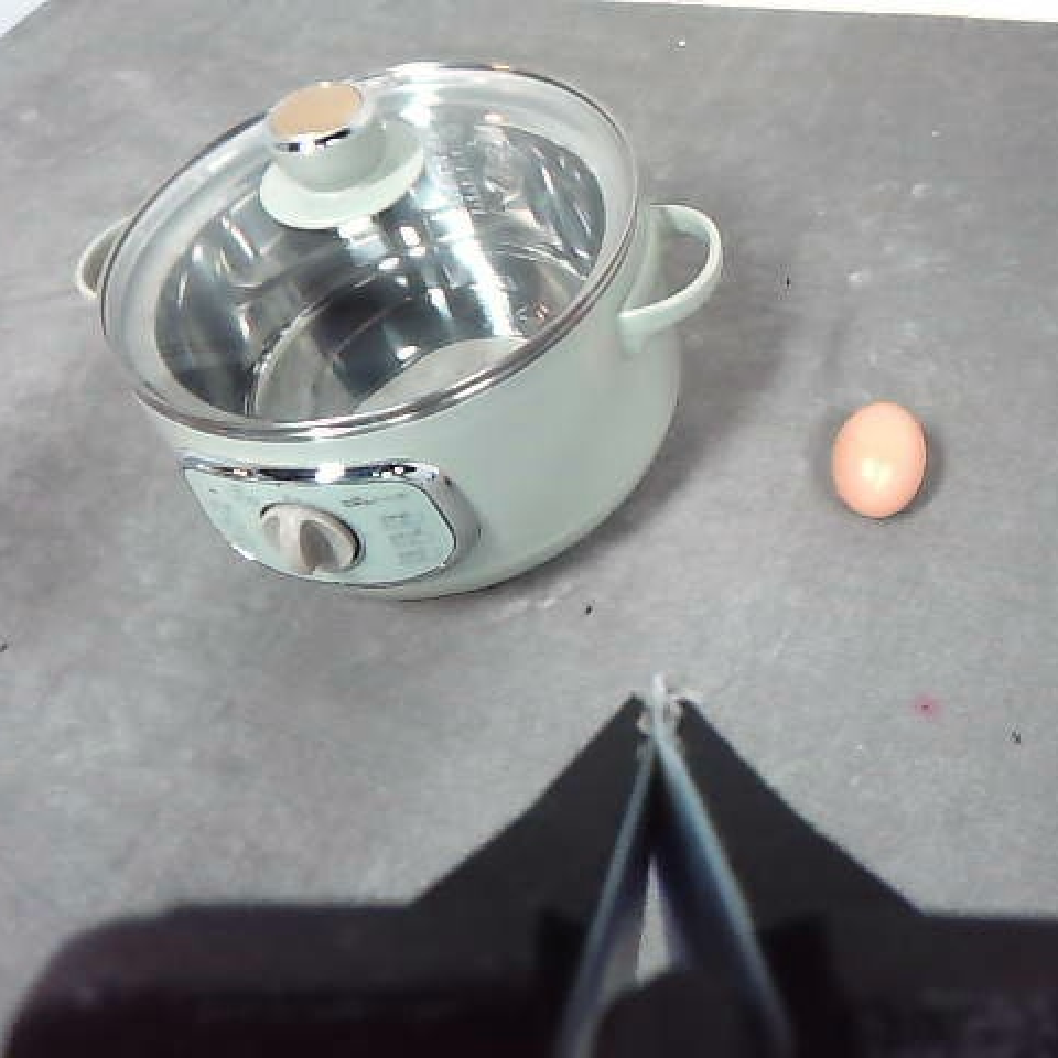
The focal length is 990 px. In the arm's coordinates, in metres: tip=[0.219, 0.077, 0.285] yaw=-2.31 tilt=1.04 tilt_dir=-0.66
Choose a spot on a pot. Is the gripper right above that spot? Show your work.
Pot: at (395, 331)
Going straight down, the gripper lands: below the picture
Gap right in the picture ≈ -0.175 m
Gap up in the picture ≈ 0.351 m
Picture right, in the arm's axes = (cos(yaw), sin(yaw)) = (cos(-2.31), sin(-2.31)) = (-0.674, -0.739)
Picture up, in the arm's axes = (-sin(yaw), cos(yaw)) = (0.739, -0.674)
Move = gap right * picture right + gap up * picture up = -0.175 * (-0.674, -0.739) + 0.351 * (0.739, -0.674) = (0.377, -0.107) m
New position = tip + move = (0.219, 0.077) + (0.377, -0.107) = (0.596, -0.030) m
Distance to move = sqrt(0.377^2 + (-0.107)^2) = 0.392 m
Lined up (within 0.02 m)? 0.392 >= 0.02, so no
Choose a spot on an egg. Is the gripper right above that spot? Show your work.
Egg: at (880, 459)
Going straight down, the gripper lands: below the picture
Gap right in the picture ≈ 0.071 m
Gap up in the picture ≈ 0.240 m
Picture right, in the arm's axes = (cos(yaw), sin(yaw)) = (cos(-2.31), sin(-2.31)) = (-0.674, -0.739)
Picture up, in the arm's axes = (-sin(yaw), cos(yaw)) = (0.739, -0.674)
Move = gap right * picture right + gap up * picture up = 0.071 * (-0.674, -0.739) + 0.240 * (0.739, -0.674) = (0.130, -0.214) m
New position = tip + move = (0.219, 0.077) + (0.130, -0.214) = (0.349, -0.137) m
Distance to move = sqrt(0.130^2 + (-0.214)^2) = 0.250 m
Lined up (within 0.02 m)? 0.250 >= 0.02, so no
